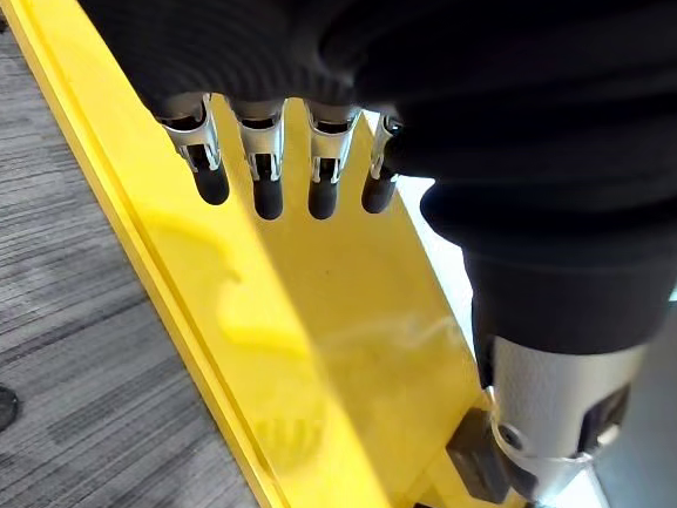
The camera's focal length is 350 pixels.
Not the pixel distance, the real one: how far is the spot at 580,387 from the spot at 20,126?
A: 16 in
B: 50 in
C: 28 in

C

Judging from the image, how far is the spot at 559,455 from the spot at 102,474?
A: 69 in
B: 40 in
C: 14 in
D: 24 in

D

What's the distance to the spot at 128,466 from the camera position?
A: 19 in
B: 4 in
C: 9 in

A

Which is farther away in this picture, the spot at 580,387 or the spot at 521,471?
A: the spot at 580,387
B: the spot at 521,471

B

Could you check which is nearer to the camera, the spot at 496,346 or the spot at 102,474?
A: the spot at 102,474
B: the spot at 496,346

B

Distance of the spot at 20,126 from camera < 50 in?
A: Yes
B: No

A

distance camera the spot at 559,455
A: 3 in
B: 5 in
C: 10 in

A

